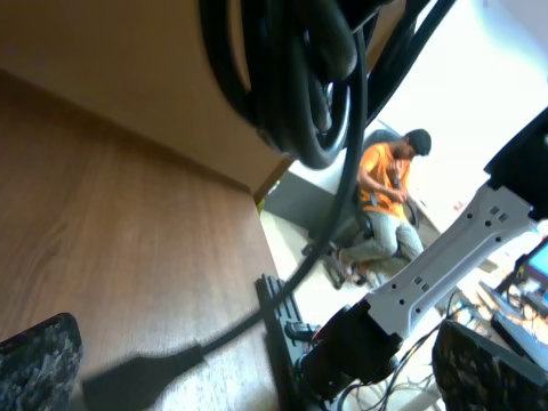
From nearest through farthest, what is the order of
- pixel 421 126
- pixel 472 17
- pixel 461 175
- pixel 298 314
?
1. pixel 298 314
2. pixel 472 17
3. pixel 421 126
4. pixel 461 175

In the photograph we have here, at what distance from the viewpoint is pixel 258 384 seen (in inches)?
18.81

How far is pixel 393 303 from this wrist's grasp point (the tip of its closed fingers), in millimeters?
365

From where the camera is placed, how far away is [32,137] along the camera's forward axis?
0.584m

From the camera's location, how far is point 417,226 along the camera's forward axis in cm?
257.2

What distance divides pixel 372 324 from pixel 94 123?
0.638 m

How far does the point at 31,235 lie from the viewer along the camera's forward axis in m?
0.439

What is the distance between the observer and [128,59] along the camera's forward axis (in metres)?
0.730

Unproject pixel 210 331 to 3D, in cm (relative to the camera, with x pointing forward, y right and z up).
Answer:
(50.0, -8.6, -17.1)

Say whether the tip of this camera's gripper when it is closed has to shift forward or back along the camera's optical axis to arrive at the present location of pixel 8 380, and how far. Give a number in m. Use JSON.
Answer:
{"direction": "back", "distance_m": 0.029}

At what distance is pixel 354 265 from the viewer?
101.59 inches

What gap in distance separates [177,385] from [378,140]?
7.609 ft

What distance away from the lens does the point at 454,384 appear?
0.289 ft

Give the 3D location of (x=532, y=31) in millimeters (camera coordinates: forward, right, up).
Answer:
(2291, 1583, 1067)

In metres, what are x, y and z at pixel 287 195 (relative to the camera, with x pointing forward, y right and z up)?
(2.884, 0.100, 0.075)

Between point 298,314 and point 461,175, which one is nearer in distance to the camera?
point 298,314

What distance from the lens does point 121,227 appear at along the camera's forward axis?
54.7 cm

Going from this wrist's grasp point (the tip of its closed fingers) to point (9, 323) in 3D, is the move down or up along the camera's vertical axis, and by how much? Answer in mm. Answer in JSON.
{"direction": "down", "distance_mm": 80}

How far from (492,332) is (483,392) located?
1.308 m

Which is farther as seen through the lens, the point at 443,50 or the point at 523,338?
the point at 443,50

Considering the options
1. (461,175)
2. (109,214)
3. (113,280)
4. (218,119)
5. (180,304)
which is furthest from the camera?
(461,175)

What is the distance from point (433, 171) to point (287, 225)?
46.18 inches

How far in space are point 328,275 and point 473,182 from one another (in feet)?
4.372

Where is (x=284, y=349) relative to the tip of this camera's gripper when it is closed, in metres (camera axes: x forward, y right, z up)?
(0.438, 0.019, -0.174)

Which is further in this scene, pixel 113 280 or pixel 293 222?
pixel 293 222

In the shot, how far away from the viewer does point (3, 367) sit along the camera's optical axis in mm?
66

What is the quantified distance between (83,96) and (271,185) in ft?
1.548
